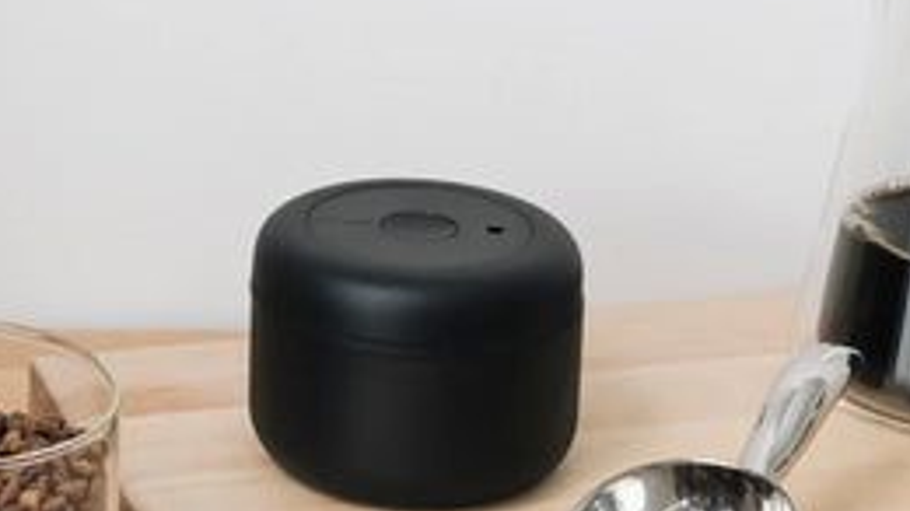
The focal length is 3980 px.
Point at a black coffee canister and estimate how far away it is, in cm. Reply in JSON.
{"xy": [414, 341], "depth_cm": 136.9}
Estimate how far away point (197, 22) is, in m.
1.635
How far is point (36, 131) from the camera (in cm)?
164.3
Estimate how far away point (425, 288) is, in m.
1.365
